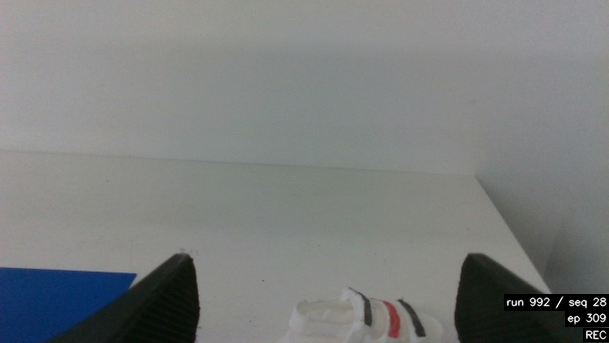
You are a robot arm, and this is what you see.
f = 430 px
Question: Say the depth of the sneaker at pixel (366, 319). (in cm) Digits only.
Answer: 28.7

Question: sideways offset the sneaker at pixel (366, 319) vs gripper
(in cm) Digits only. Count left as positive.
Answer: -3.6

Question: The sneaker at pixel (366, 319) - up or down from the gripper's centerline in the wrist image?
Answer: down

